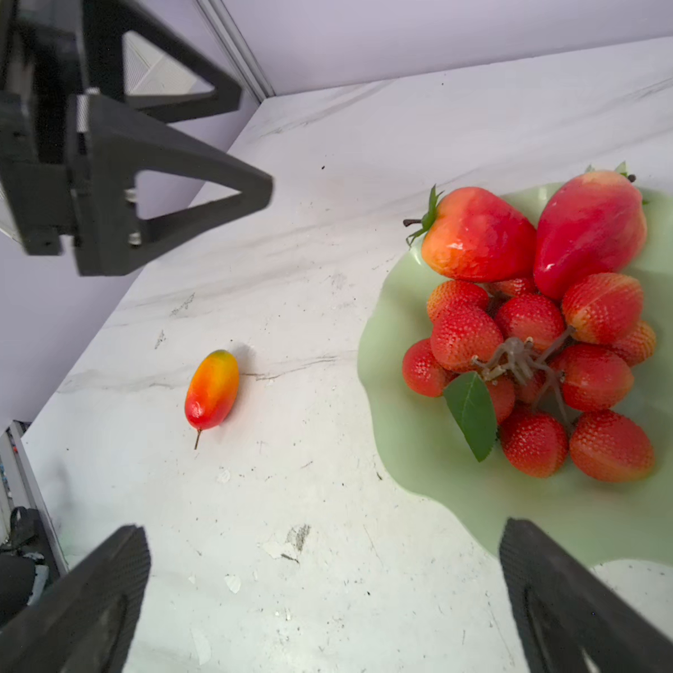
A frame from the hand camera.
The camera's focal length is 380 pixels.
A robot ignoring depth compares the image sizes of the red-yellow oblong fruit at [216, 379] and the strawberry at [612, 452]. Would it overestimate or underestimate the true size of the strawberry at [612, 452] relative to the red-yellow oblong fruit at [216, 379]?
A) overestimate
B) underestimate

A) overestimate

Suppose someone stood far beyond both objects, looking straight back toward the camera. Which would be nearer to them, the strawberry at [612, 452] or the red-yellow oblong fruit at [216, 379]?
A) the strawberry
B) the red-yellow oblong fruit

B) the red-yellow oblong fruit

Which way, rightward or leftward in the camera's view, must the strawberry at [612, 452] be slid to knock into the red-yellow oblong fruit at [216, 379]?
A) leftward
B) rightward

A) leftward

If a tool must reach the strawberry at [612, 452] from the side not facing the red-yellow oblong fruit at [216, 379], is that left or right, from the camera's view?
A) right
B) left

A) right

